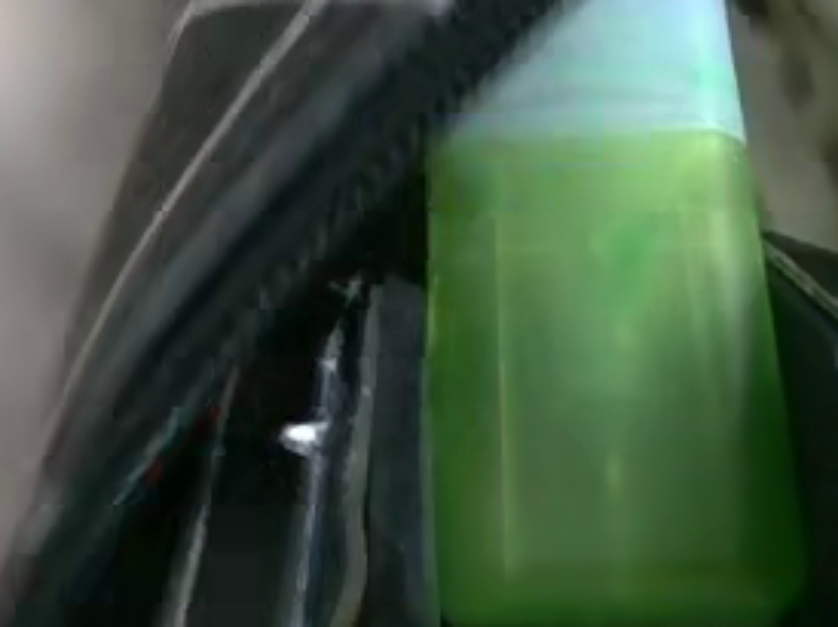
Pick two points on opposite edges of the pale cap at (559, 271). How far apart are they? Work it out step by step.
True span ≈ 2.4 cm
Endpoints: (429, 284), (764, 253)
Apparent span = √((764 − 429)² + (284 − 253)²) = 336 px
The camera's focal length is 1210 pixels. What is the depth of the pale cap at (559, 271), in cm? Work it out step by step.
Distance = focal length × true span / apparent span = 1210 × 2.4 / 336 = 8.6 cm
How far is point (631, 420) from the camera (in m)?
0.080
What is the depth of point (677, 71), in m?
0.088
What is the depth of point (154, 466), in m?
0.067
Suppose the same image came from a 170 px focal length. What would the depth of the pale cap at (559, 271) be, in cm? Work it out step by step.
Distance = focal length × true span / apparent span = 170 × 2.4 / 336 = 1.2 cm
